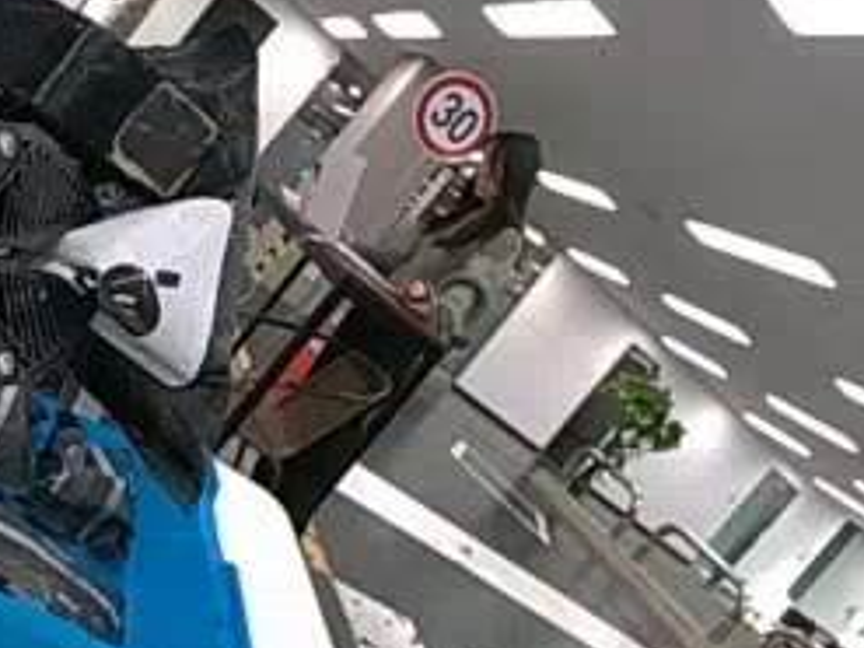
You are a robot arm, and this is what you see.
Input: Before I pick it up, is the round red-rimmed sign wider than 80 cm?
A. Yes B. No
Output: B
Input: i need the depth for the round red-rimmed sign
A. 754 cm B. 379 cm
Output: B
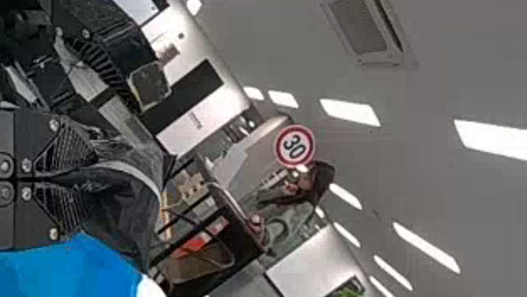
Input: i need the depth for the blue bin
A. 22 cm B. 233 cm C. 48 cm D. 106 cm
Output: C
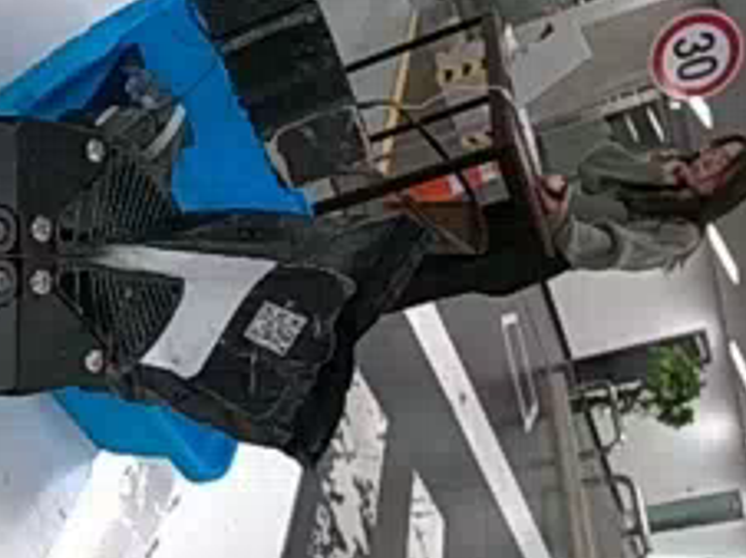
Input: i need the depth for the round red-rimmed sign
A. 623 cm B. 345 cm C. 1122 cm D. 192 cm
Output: B
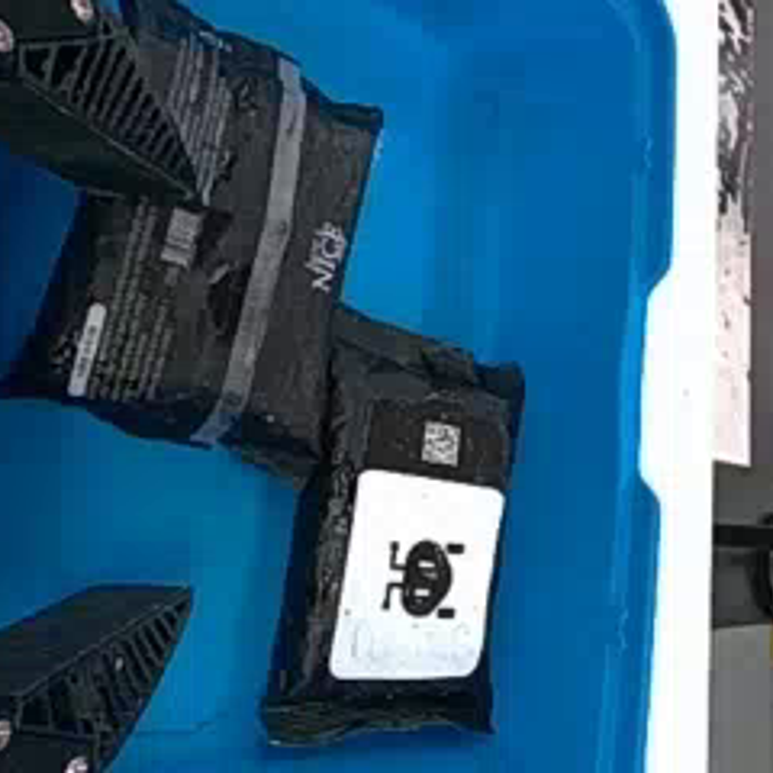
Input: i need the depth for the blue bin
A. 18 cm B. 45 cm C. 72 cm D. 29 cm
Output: A
